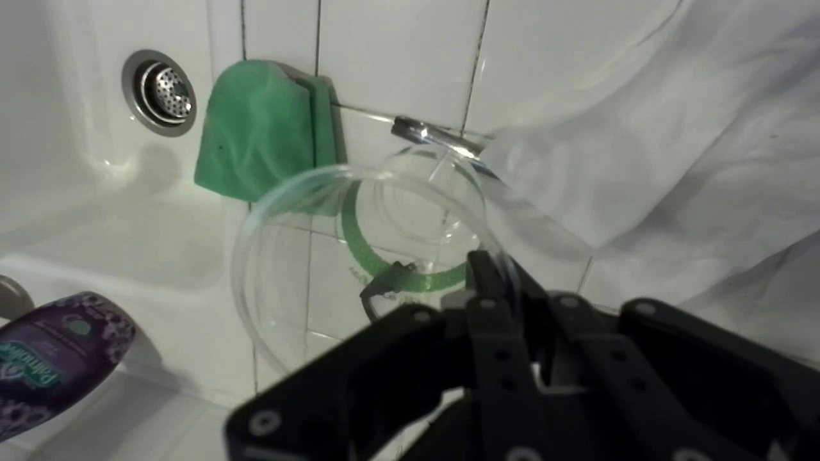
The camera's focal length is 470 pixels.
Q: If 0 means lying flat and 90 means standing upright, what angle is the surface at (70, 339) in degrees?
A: about 88 deg
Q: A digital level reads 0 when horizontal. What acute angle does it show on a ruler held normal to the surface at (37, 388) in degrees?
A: about 5 deg
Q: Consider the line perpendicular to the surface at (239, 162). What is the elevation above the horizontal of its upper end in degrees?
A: about 72 deg
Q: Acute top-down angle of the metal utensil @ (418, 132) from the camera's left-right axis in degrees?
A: about 19 deg
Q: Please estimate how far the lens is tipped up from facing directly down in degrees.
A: about 30 deg
